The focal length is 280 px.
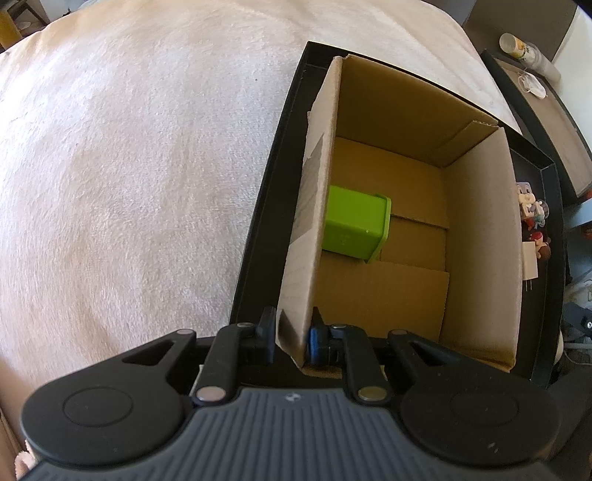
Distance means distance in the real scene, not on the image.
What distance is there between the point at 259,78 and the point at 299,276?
234 millimetres

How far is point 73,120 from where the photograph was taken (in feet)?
0.714

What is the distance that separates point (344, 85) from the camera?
0.586 ft

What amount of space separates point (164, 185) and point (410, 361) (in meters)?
0.223

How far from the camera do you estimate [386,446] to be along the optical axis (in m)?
0.040

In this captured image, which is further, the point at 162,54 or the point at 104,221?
the point at 162,54

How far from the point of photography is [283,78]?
0.855ft

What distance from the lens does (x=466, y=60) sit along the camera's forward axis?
31.3 centimetres

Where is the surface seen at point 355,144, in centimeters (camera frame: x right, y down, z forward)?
(5.8, -9.5, 23.7)

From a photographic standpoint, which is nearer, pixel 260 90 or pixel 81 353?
pixel 81 353

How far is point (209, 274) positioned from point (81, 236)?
0.128 m

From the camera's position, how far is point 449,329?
0.202m

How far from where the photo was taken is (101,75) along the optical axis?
0.234m

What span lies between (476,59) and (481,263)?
0.410 metres

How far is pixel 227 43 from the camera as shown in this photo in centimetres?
26.5

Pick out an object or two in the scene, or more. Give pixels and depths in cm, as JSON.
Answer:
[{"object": "cardboard box", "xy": [481, 241], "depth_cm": 18.4}, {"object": "green block", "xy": [355, 226], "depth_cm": 17.9}]

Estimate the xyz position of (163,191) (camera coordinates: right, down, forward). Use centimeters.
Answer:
(-11.0, -4.8, 21.5)
